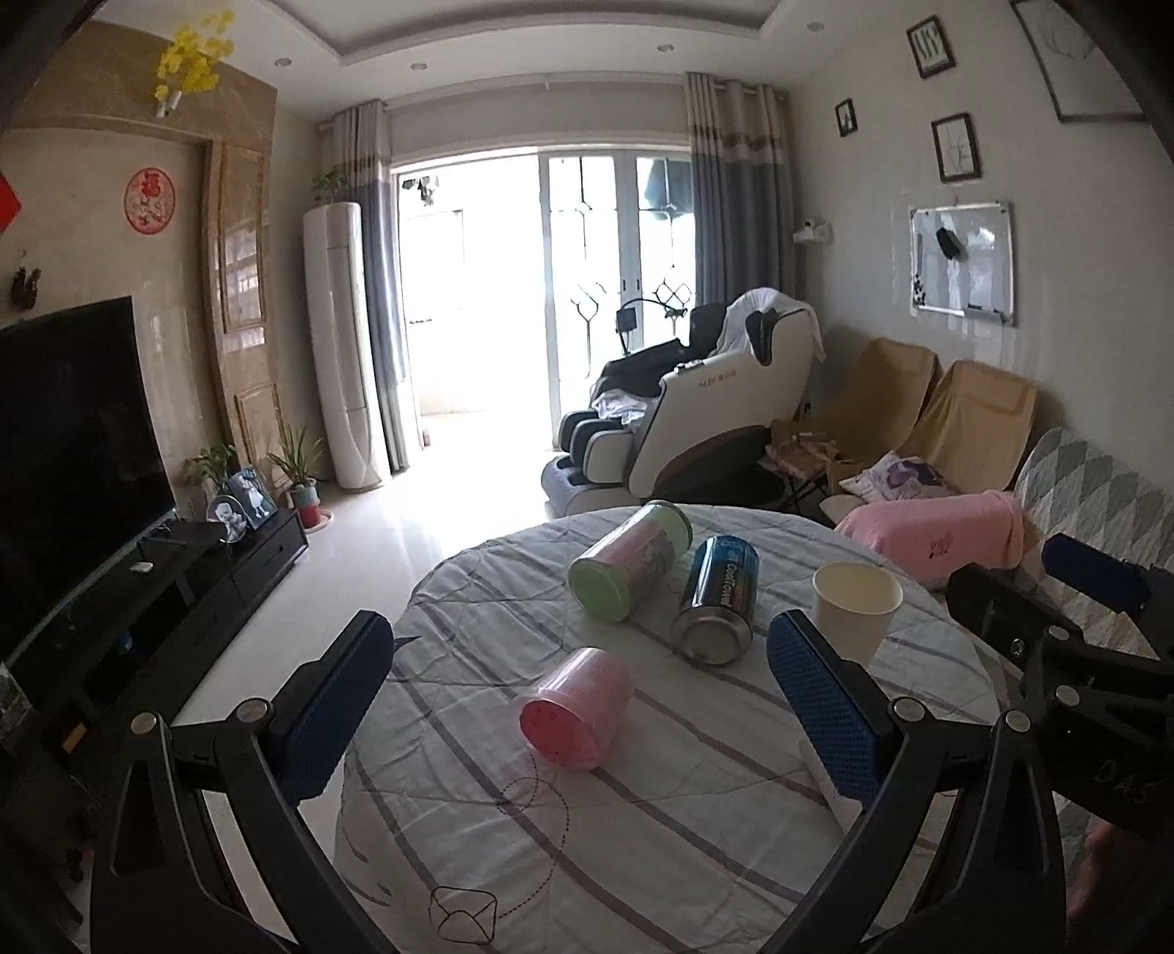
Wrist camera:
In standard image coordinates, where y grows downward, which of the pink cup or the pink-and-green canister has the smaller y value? the pink-and-green canister
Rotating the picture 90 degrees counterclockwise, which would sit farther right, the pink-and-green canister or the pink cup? the pink cup
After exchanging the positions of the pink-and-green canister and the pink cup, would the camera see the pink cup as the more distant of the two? yes
